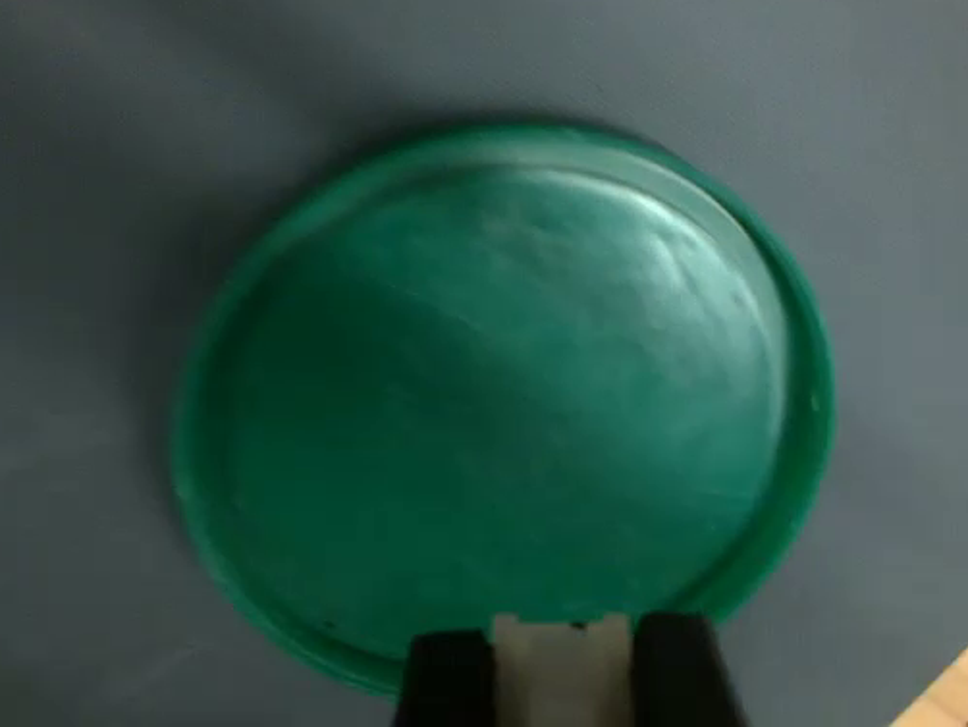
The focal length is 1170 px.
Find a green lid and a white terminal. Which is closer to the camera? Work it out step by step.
Green lid: at (500, 400), depth: about 15.9 cm
White terminal: at (560, 664), depth: about 10.3 cm
Compare the depths: 10.3 < 15.9
Answer: white terminal
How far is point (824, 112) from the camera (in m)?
0.15
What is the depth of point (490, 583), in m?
0.17
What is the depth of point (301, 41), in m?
0.14
